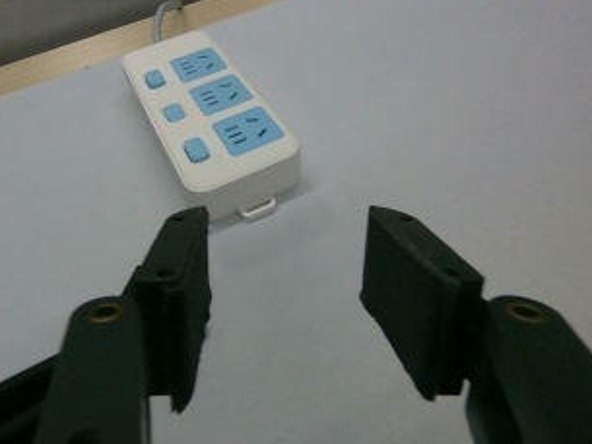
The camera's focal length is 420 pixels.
**Question:** How wide do my fingers need to spread to hold the power strip? Round it.
**Answer:** About 7cm

**Question:** How far back from the lens is the power strip? Round it.
**Answer:** About 24cm

